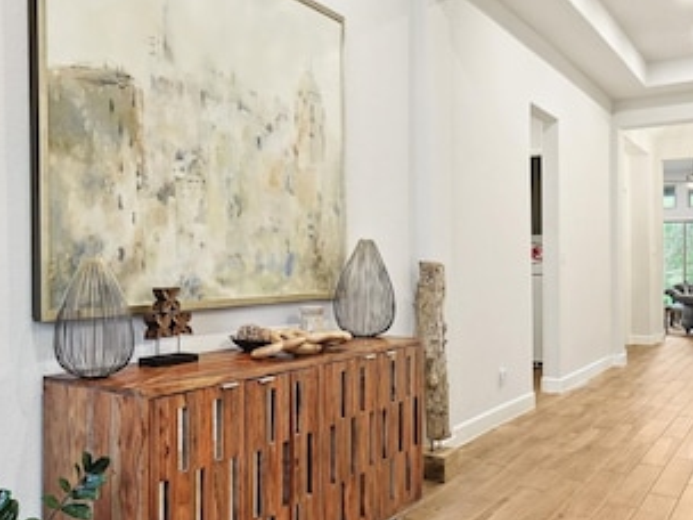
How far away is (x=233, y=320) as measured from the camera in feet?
8.04

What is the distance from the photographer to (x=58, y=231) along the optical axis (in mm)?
1783

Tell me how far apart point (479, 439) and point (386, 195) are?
5.67ft

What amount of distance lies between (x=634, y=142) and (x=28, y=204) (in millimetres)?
8661

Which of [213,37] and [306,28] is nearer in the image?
[213,37]

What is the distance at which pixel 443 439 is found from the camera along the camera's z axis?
3575 millimetres

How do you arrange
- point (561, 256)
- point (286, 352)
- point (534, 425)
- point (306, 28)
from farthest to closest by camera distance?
1. point (561, 256)
2. point (534, 425)
3. point (306, 28)
4. point (286, 352)

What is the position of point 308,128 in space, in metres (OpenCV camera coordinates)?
(-0.16, -0.53, 2.81)

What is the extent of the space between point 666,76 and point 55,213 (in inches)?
259

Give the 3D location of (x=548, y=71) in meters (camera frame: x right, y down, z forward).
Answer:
(1.57, -1.48, 5.71)

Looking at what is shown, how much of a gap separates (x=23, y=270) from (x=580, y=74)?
571 cm

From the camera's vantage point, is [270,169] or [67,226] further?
[270,169]

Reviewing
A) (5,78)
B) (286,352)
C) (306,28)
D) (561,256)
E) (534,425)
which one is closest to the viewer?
(5,78)

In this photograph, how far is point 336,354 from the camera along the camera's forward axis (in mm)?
2366

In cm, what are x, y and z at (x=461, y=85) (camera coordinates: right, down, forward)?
(66, -103, 421)

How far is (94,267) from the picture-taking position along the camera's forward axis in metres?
1.82

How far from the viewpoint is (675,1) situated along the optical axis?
528cm

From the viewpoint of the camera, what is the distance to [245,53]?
2.48 metres

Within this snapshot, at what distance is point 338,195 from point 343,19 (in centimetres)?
77

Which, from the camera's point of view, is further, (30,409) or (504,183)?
(504,183)

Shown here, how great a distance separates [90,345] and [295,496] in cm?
79

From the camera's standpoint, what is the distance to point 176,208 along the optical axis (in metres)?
2.18

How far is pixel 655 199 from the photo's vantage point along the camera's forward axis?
32.7ft
